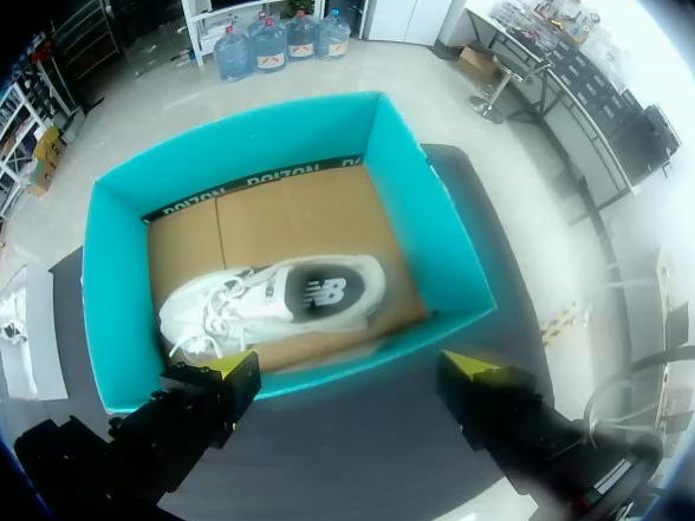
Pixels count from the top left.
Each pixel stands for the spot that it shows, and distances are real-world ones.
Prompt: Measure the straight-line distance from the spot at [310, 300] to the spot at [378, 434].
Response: 21.8cm

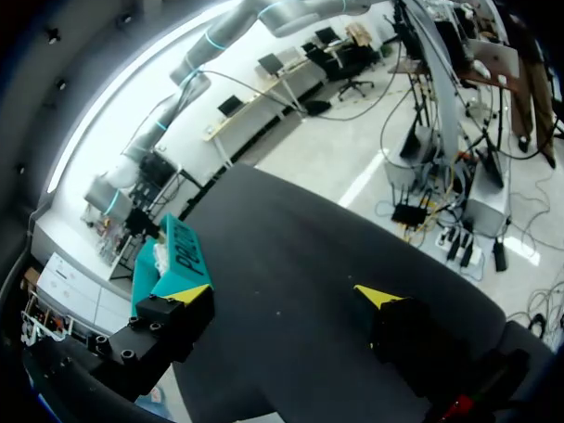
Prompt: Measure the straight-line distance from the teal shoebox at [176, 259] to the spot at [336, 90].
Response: 366.4cm

